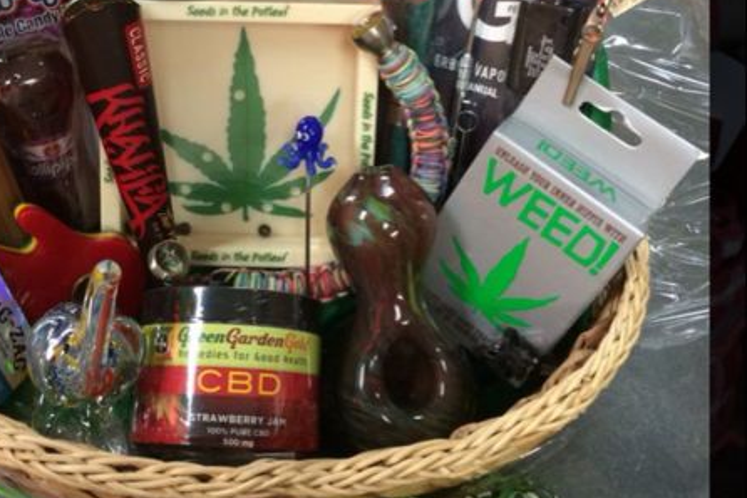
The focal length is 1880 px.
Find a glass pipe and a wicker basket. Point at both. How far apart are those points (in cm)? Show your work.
Glass pipe: pixel (391, 317), depth ≈ 78.0 cm
Wicker basket: pixel (230, 483), depth ≈ 72.2 cm
Gap in the image plane ≈ 8.6 cm
Depth gap = 78.0 - 72.2 = 5.8 cm
Distance = sqrt(gap in the image plane^2 + depth gap^2) = sqrt(8.6^2 + 5.8^2) = 10.4 cm
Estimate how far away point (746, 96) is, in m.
0.882
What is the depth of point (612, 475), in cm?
85.5
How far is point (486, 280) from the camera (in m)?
0.811
